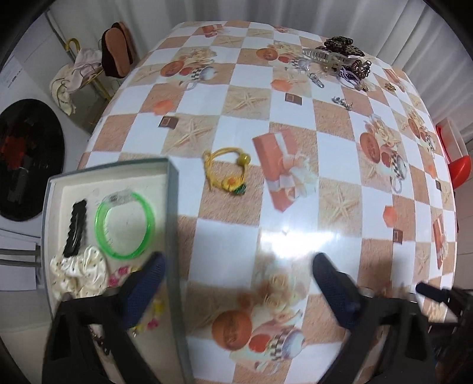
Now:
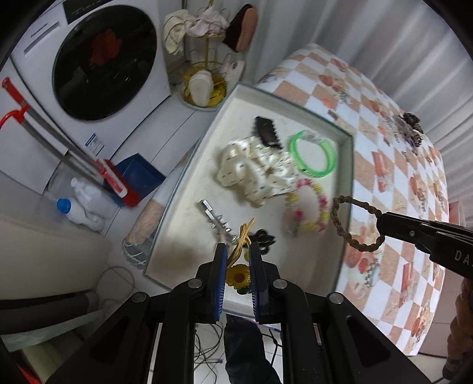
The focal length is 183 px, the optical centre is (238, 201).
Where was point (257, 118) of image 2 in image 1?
[74, 206]
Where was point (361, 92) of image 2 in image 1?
[243, 46]
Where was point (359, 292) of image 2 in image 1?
[265, 370]
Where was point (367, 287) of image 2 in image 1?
[281, 362]
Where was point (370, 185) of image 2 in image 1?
[251, 213]
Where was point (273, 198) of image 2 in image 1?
hidden
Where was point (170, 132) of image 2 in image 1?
hidden
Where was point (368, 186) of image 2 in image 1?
[246, 216]
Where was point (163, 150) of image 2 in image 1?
hidden
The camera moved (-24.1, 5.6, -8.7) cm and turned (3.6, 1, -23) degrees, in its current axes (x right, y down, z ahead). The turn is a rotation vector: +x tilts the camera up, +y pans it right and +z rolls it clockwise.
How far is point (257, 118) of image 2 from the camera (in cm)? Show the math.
Same point in image 1: (74, 206)
Lens distortion: too large to triangulate
Depth by eye ≈ 25.4 cm
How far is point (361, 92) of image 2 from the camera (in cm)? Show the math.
Same point in image 1: (243, 46)
Lens distortion: too large to triangulate
Depth by eye ≈ 37.2 cm
